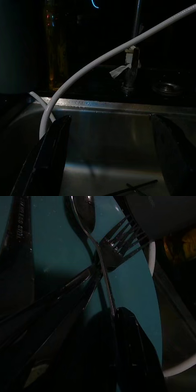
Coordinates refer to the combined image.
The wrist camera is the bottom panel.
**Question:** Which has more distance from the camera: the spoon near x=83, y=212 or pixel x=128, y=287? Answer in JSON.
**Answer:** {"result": "pixel x=128, y=287"}

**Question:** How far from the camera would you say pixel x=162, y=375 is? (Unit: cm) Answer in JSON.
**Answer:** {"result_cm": 6}

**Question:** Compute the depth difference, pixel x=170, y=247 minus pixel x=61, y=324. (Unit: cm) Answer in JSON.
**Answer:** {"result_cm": 22}

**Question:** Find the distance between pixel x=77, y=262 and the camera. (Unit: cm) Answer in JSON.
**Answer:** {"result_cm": 11}

